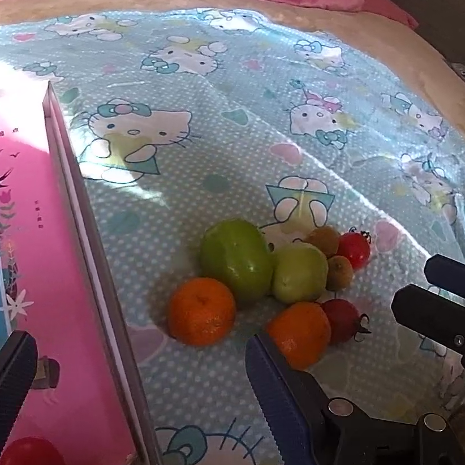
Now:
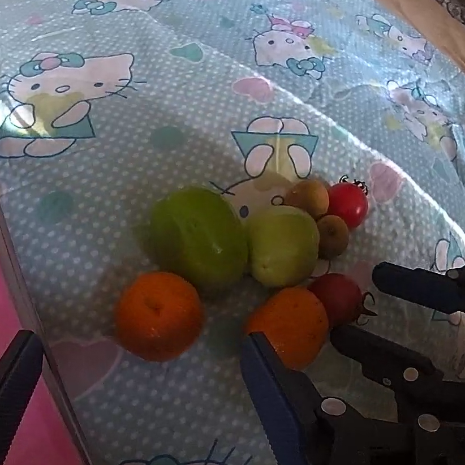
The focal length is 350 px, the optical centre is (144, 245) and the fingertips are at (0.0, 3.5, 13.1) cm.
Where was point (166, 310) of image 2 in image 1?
[212, 302]
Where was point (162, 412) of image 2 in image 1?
[194, 390]
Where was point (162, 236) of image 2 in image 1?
[208, 253]
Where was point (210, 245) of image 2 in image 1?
[246, 262]
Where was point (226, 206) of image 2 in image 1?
[260, 237]
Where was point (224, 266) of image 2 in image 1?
[254, 281]
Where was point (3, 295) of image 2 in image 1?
[80, 281]
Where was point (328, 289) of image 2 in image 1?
[333, 309]
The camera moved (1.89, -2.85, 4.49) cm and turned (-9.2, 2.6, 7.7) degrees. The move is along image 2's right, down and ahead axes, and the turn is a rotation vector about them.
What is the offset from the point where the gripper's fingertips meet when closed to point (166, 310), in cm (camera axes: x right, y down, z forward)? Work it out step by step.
Match in image 1: (212, 302)
Lens distortion: small
With the camera's turn undone = (212, 302) rotated by (9.2, -2.6, -7.7) degrees = (198, 237)
Parallax in y = 237 - 310 = -73 px
Pixels from centre = 237 - 245 = -8 px
Depth = (focal length * move down - pixels from centre * move ahead) / parallax = (350 * (-2.85) - (-8) * 4.49) / (-73) = (-997.5 - (-35.92)) / (-73) = -961.58 / (-73) = 13.2 cm
Right of the camera = (x - centre x) * depth / focal length = (166 - 144) * 13.2 / 350 = 0.8 cm
Down from the camera = (y - centre y) * depth / focal length = (310 - 245) * 13.2 / 350 = 2.5 cm
Offset = (right, down, depth) - fingertips = (0.8, 2.5, 13.2) - (0.0, 3.5, 13.1) = (0.8, -1.0, 0.1) cm
Between the fingers? yes
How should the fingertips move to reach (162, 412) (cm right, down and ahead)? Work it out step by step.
Match in image 1: (194, 390)
Lens distortion: significant, but it mostly cancels in the depth
With the camera's turn undone = (194, 390) rotated by (9.2, -2.6, -7.7) degrees = (190, 321)
Parallax in y = 321 - 412 = -91 px
Pixels from centre = 321 - 245 = 76 px
Depth = (focal length * move down - pixels from centre * move ahead) / parallax = (350 * (-2.85) - 76 * 4.49) / (-91) = (-997.5 - 341.24) / (-91) = -1338.74 / (-91) = 14.7 cm
Right of the camera ≈ 0.8 cm
Down from the camera ≈ 7.7 cm
Offset = (right, down, depth) - fingertips = (0.8, 7.7, 14.7) - (0.0, 3.5, 13.1) = (0.8, 4.2, 1.6) cm
Between the fingers? no
